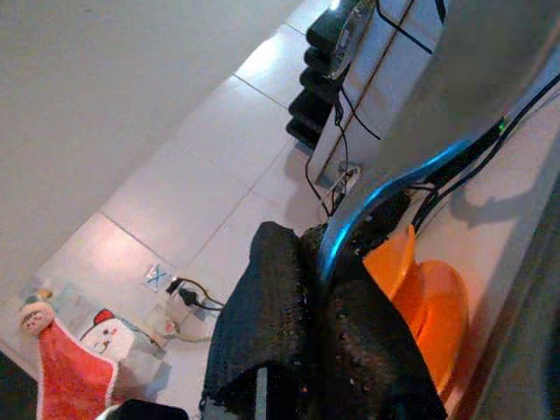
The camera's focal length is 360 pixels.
Tell me if pixel (551, 405) is beyond 0.4 meters from the camera. Write 1 for yes and 0 for no.
Answer:
0
Of pixel (196, 304) and pixel (248, 106), which sits deeper in the scene? Tell me briefly.
Answer:
I think pixel (248, 106).
As seen in the photo, which lies farther from the camera: pixel (360, 105) or pixel (407, 248)? Tell me briefly.
Answer:
Pixel (360, 105) is more distant.
How far is pixel (143, 169) from where the picture was taken in m? Tell me briefly.
Answer:
Close to 0.940 meters.
